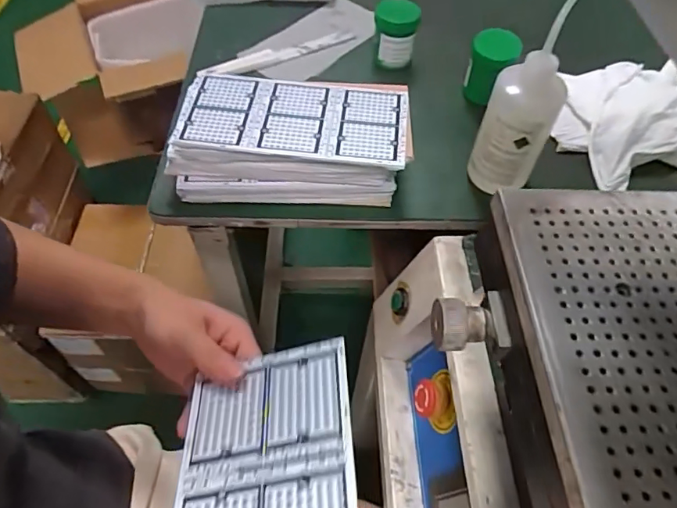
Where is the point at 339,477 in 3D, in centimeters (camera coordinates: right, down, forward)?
(0.1, 13.1, 29.3)

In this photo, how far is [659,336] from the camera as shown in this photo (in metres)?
0.28

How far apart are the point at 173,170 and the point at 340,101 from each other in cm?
20.2

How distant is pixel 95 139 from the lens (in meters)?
1.19

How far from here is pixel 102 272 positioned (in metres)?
0.42

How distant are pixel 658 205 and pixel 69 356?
3.339 feet

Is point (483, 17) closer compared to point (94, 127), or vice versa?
point (483, 17)

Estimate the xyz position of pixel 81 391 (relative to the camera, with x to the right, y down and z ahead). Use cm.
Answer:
(-56.7, 30.5, 111.0)

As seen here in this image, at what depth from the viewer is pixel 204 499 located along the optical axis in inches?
12.10

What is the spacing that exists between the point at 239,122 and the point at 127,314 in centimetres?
24.6

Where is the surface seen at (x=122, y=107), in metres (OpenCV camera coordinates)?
(-0.493, -0.335, 1.135)

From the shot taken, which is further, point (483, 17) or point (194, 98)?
point (483, 17)

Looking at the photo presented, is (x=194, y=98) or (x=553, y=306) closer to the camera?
(x=553, y=306)

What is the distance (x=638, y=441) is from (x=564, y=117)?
53.7cm

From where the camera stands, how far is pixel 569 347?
0.889 feet

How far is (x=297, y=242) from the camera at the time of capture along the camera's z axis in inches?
48.00

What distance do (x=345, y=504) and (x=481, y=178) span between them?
0.42 metres

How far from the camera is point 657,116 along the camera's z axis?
63.1 cm

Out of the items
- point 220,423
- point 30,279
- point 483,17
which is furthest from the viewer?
point 483,17

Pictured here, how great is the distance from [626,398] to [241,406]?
23.6cm

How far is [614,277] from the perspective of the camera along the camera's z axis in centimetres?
29.7

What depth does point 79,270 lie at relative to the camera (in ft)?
1.37

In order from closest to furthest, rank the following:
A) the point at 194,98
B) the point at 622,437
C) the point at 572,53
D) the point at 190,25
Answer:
the point at 622,437 → the point at 194,98 → the point at 572,53 → the point at 190,25
